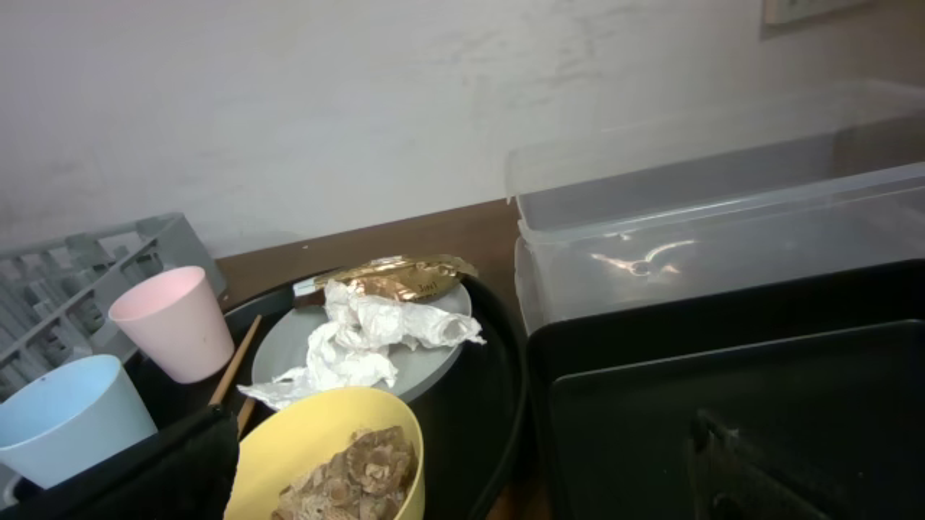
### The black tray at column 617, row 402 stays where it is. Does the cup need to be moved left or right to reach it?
Right.

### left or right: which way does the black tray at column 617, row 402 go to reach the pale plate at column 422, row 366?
Left.

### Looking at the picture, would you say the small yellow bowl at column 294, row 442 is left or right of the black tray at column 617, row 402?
Left.

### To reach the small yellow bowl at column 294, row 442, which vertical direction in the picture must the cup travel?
Down.

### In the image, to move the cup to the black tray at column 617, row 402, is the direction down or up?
Down.

